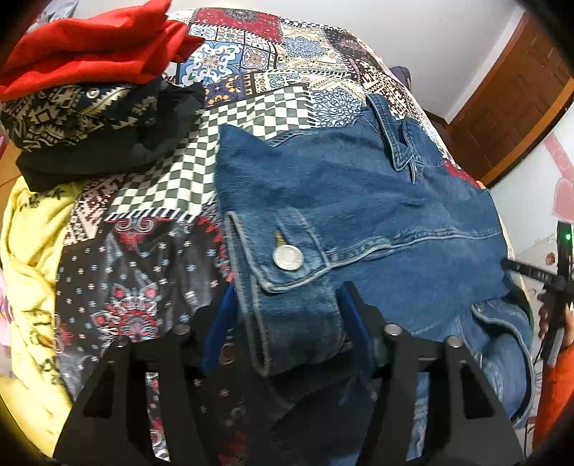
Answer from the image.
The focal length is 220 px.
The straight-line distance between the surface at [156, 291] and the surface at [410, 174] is 31.5 cm.
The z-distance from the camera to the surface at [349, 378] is 10.4 cm.
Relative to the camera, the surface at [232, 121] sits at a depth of 27.7 cm.
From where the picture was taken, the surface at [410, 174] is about 25.0 cm away.
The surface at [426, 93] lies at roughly 134.1 cm from the camera.
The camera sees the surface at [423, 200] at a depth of 22.3 cm.
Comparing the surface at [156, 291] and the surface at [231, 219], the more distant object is the surface at [156, 291].
